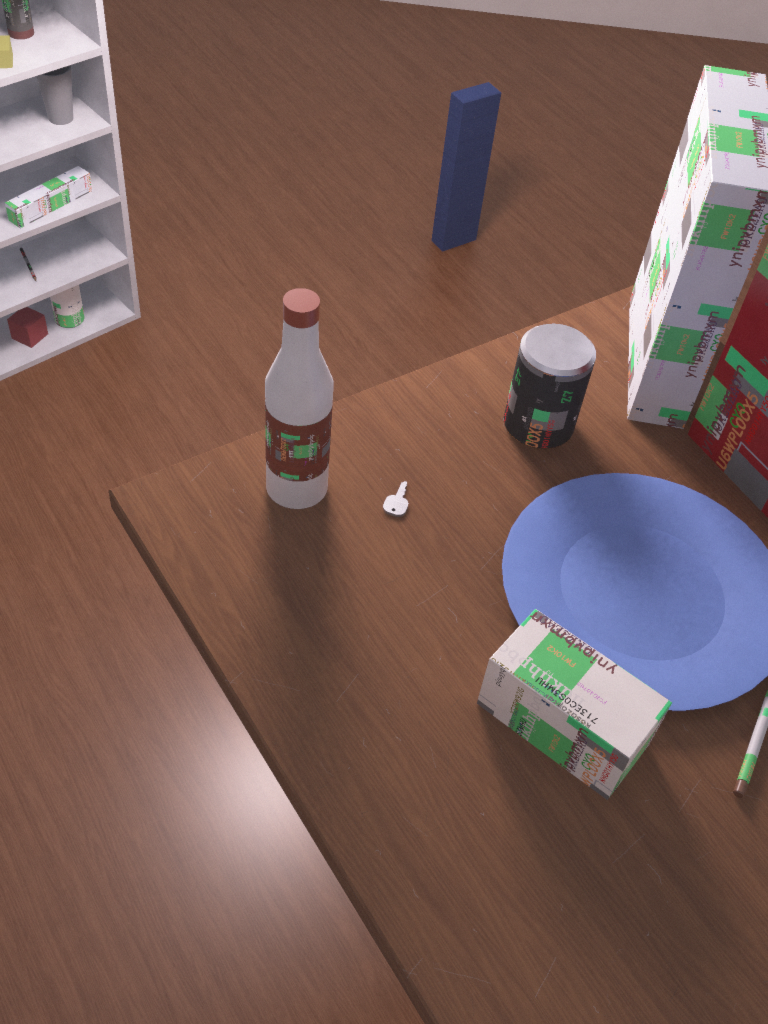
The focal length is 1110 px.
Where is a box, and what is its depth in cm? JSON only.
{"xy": [571, 702], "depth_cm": 86.2}
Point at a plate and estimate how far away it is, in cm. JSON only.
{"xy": [647, 582], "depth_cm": 102.8}
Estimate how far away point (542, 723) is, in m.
0.89
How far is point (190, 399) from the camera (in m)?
2.41
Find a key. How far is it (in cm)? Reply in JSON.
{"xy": [396, 502], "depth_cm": 106.7}
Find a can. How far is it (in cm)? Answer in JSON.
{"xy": [548, 385], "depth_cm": 105.9}
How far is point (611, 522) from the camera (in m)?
1.07
